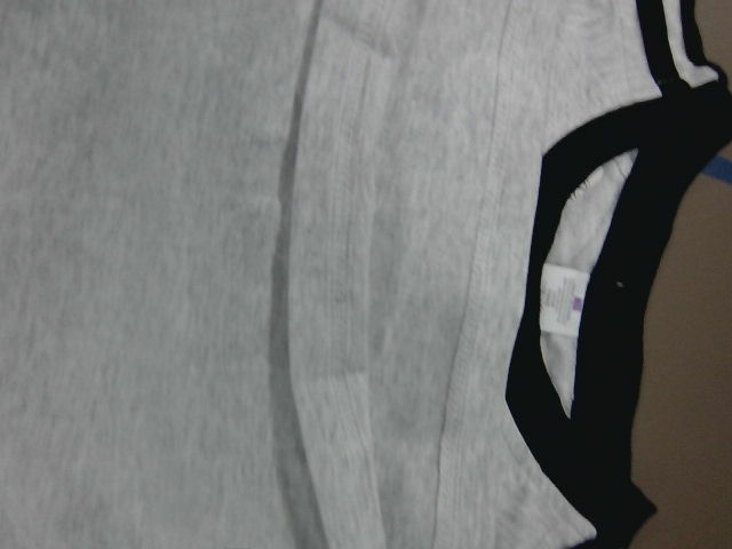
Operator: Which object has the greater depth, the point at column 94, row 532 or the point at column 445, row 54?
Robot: point at column 445, row 54
